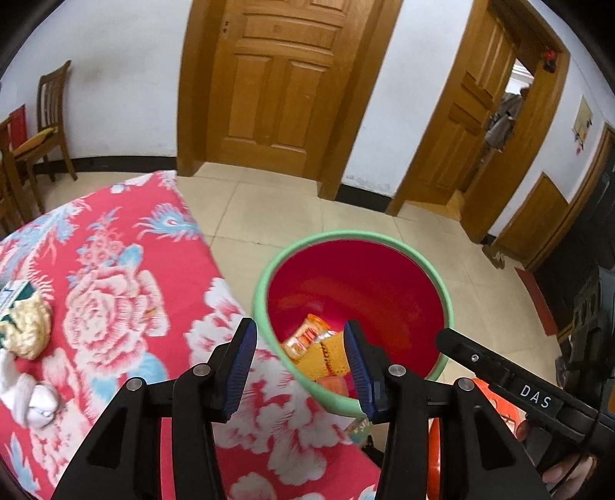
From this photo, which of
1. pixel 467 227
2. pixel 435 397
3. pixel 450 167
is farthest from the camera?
pixel 467 227

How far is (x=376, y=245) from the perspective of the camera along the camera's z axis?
339 mm

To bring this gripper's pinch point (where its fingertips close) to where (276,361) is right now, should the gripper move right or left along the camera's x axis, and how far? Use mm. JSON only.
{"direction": "left", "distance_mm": 20}

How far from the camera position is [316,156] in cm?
140.2

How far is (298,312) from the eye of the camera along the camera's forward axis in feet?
1.410

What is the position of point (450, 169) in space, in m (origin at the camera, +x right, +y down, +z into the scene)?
(1.217, -0.773, 1.569)

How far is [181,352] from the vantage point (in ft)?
0.513

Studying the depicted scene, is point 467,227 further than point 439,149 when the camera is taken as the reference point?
Yes

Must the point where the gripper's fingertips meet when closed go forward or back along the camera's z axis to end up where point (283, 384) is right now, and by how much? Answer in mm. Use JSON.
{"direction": "forward", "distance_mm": 30}

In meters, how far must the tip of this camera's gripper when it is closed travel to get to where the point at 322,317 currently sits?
0.343

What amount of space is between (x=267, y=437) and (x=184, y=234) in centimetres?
21.3

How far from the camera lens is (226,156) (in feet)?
4.551

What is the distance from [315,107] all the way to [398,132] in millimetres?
493

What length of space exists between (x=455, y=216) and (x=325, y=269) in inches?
81.14

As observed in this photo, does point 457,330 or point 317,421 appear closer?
point 317,421

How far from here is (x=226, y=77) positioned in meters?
1.006

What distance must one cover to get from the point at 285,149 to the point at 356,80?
2.076 feet

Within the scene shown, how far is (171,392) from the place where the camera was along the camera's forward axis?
67 millimetres

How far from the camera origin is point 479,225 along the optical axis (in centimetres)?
156.7

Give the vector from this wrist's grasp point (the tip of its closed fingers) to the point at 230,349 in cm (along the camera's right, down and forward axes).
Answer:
(-2.9, 0.0, -4.1)

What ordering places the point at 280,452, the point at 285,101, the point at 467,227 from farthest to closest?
the point at 467,227
the point at 285,101
the point at 280,452

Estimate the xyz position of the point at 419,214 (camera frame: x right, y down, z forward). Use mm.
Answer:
(890, -371, 1620)

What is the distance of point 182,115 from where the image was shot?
0.974m

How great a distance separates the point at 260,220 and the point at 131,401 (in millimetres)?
1130

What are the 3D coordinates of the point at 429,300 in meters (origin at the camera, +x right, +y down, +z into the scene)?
(0.178, 0.052, 0.296)

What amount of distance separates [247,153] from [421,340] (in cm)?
145.0

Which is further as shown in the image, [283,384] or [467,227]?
[467,227]
